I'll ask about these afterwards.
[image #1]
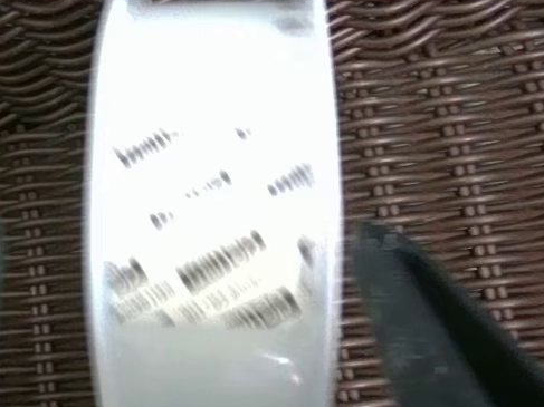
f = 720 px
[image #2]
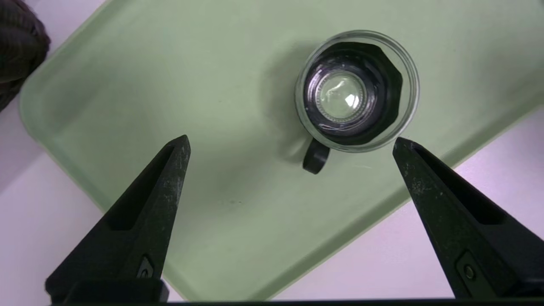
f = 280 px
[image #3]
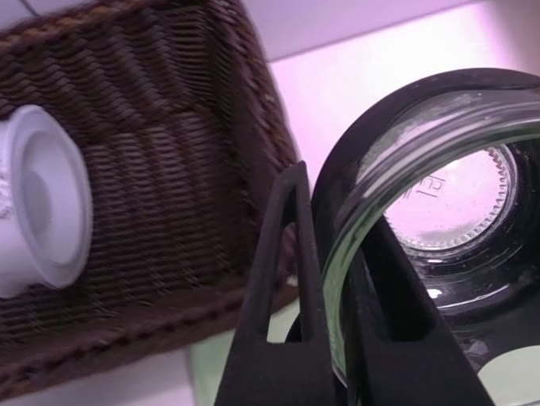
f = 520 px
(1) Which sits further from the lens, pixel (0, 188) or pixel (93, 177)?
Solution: pixel (93, 177)
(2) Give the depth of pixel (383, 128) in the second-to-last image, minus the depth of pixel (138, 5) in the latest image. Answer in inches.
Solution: -4.3 inches
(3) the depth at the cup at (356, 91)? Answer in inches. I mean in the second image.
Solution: 8.5 inches
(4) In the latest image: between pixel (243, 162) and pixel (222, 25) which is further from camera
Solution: pixel (243, 162)
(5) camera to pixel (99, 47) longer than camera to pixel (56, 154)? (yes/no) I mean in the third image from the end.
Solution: no
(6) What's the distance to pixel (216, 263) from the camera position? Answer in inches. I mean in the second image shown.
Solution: 9.7 inches
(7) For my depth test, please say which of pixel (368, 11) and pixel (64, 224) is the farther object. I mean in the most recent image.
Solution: pixel (368, 11)
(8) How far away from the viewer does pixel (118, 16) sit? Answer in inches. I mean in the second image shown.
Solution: 8.4 inches
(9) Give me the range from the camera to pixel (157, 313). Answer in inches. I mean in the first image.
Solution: 4.2 inches
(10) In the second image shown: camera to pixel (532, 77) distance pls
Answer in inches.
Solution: 8.3 inches
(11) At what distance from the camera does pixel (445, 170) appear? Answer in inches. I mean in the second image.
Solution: 3.8 inches
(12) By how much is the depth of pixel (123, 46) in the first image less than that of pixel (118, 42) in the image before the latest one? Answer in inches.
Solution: 4.0 inches
